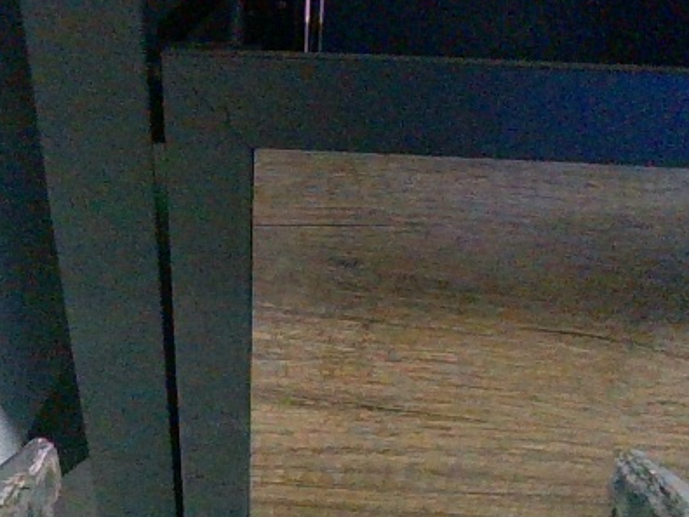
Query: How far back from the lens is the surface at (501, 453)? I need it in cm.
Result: 27.7 cm
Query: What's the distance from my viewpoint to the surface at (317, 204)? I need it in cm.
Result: 22.4 cm
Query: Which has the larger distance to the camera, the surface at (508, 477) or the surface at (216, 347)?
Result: the surface at (508, 477)
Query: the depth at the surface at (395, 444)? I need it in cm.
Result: 27.5 cm
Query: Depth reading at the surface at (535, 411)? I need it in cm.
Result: 26.7 cm
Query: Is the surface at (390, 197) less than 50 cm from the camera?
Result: yes
